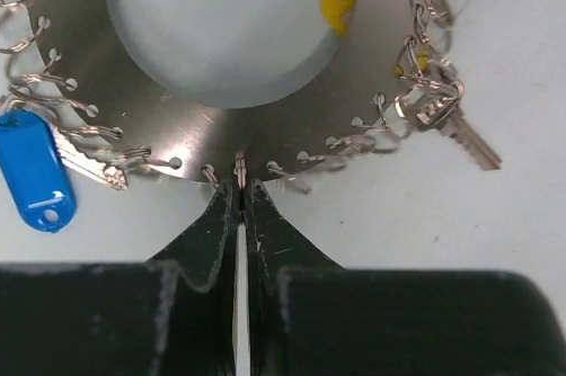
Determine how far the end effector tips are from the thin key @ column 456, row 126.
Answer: 9.6 centimeters
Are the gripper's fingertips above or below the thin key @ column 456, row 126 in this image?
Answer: below
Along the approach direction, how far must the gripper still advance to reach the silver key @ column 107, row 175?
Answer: 1.6 centimeters
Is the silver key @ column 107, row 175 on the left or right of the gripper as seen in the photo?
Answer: left
